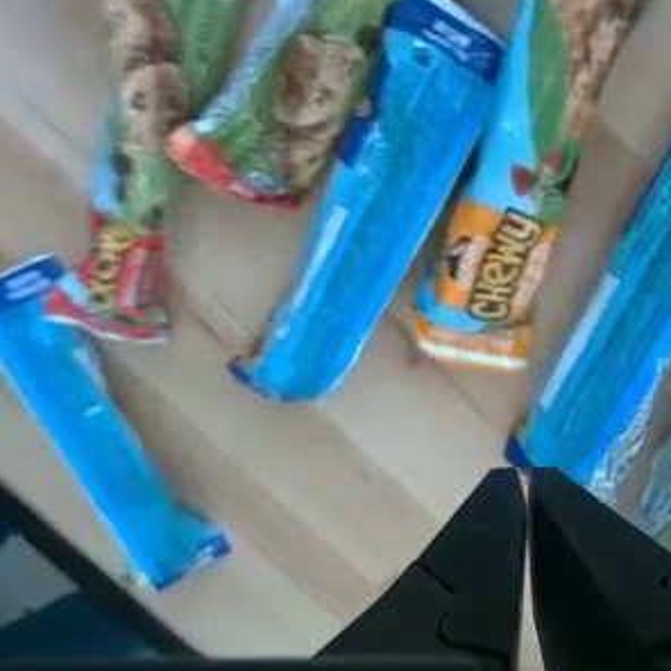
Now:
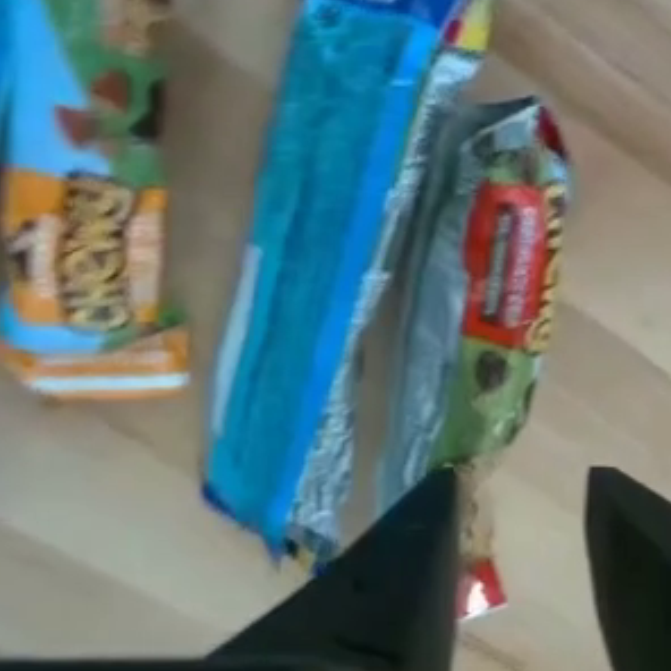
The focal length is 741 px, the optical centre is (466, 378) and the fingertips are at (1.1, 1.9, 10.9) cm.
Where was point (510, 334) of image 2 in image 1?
out of view
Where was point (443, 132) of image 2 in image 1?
out of view
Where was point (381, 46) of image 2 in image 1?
out of view
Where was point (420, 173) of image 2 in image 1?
out of view
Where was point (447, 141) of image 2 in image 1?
out of view
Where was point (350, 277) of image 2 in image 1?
out of view
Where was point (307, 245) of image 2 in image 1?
[657, 284]
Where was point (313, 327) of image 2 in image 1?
[646, 344]
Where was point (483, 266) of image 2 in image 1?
out of view
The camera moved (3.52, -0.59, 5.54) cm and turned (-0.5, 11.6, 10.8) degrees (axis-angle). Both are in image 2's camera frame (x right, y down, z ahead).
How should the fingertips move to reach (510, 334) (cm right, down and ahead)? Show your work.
Same point in image 1: out of view, so can't triangulate
Estimated depth ≈ 13.8 cm
Right of the camera = (x − centre x) × depth / focal length = (510 − 466) × 13.8 / 741 = 0.8 cm
Down from the camera = (y − centre y) × depth / focal length = (334 − 378) × 13.8 / 741 = -0.8 cm
From the fingertips = (right, down, depth) − fingertips = (0.8, -0.8, 13.8) − (1.1, 1.9, 10.9) = (-0.3, -2.7, 2.9) cm
Between the fingers? no
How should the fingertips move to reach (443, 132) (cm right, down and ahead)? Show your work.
Same point in image 1: out of view, so can't triangulate
Estimated depth ≈ 13.9 cm
Right of the camera = (x − centre x) × depth / focal length = (443 − 466) × 13.9 / 741 = -0.4 cm
Down from the camera = (y − centre y) × depth / focal length = (132 − 378) × 13.9 / 741 = -4.6 cm
From the fingertips = (right, down, depth) − fingertips = (-0.4, -4.6, 13.9) − (1.1, 1.9, 10.9) = (-1.5, -6.5, 3.0) cm
Between the fingers? no
